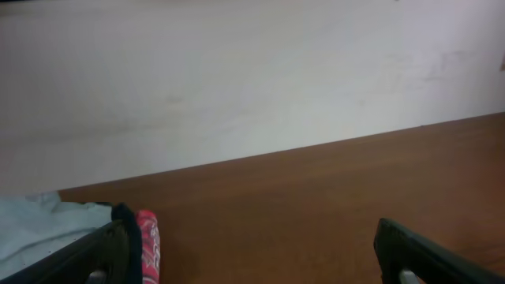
**Question:** Ignoring left-right and up-down, how far ahead of the fingers along the gripper's pointing direction is the cloth at [44, 223]? Don't use digits.
**Answer:** One hundred thirty-nine millimetres.

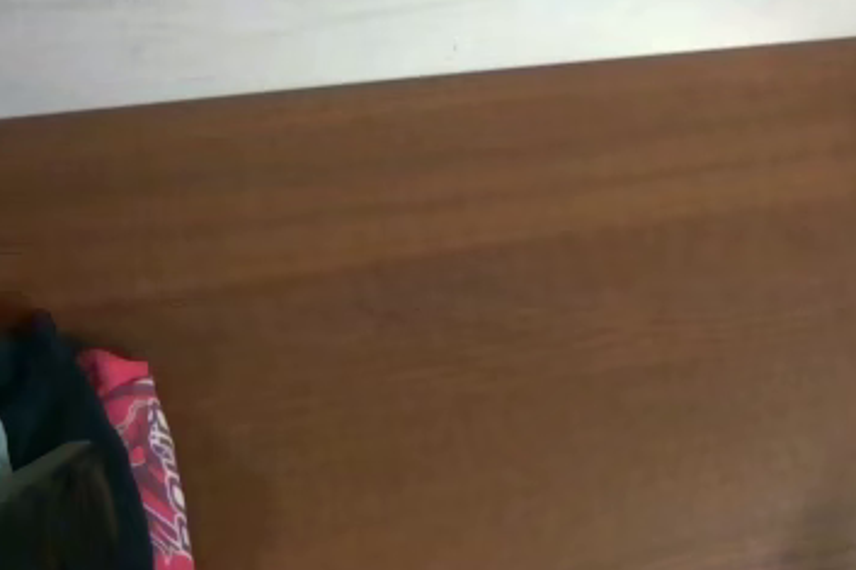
**Question:** Ignoring left-right and up-down, how far ahead of the fingers along the gripper's pointing direction is the cloth at [122, 379]? Don't use digits.
**Answer:** Three hundred two millimetres.

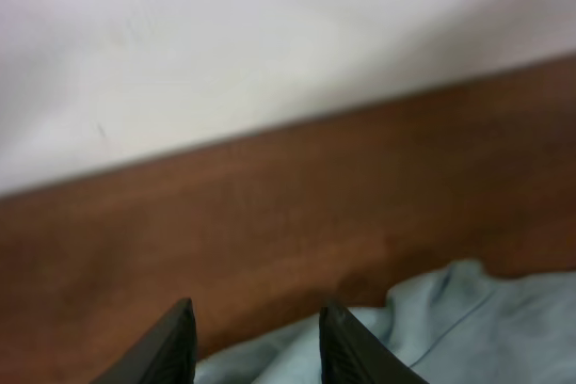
**Question:** Ignoring left-right and up-down, how far ahead of the fingers along the gripper's pointing direction is the cloth at [476, 329]? Don't use digits.
**Answer:** Sixty-five millimetres.

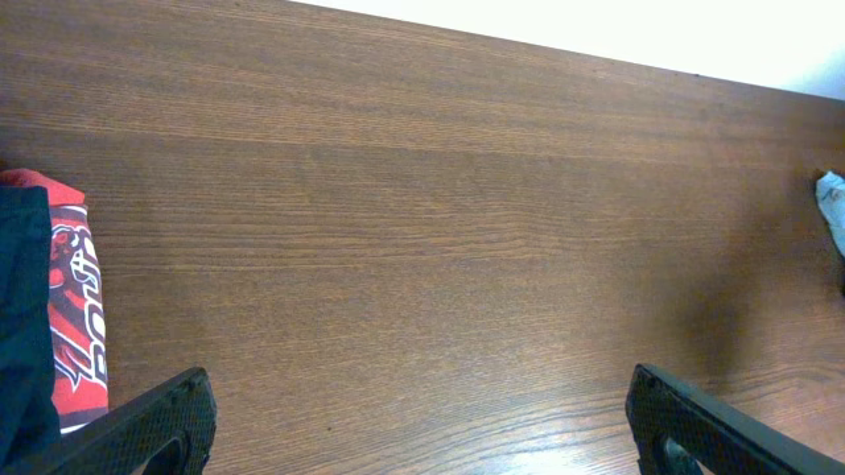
**Question:** Ignoring left-right and up-down, how far ahead of the fingers along the gripper's pointing direction is the dark garment at [28, 409]? Don't use digits.
**Answer:** Sixty-five millimetres.

